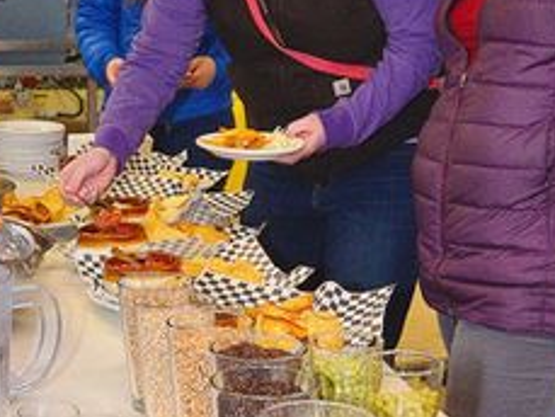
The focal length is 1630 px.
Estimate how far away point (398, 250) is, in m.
2.003
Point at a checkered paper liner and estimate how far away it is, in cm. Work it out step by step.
Position in the image: (204, 280)
Opposite edges: (78, 270), (309, 270)
Apparent size = 309 - 78 = 231 px
Actual size ~ 23.2 cm
Depth = focal length * actual size / apparent size = 1630 * 23.2 / 231 = 163.7 cm
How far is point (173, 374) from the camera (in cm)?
133.3
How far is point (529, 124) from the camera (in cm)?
162.7
